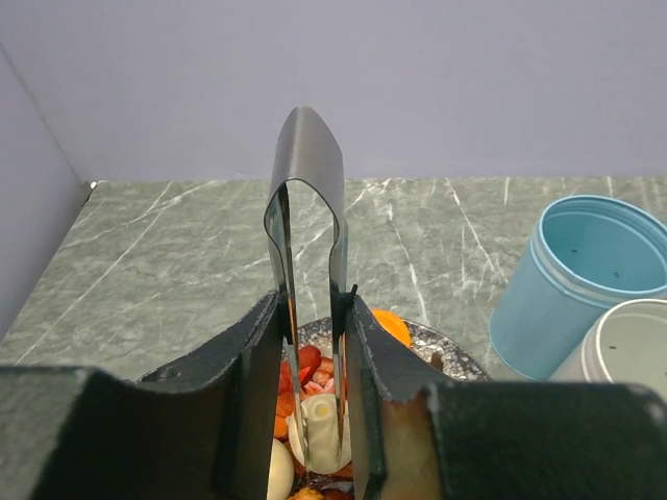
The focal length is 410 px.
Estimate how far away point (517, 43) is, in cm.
47.7
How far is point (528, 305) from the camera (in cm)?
35.4
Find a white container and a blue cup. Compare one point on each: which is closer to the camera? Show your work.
White container: pixel (621, 349), depth ≈ 31.6 cm
Blue cup: pixel (594, 255), depth ≈ 38.0 cm
Compare the depths: 31.6 < 38.0
Closer to the camera: white container
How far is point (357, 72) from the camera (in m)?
0.509
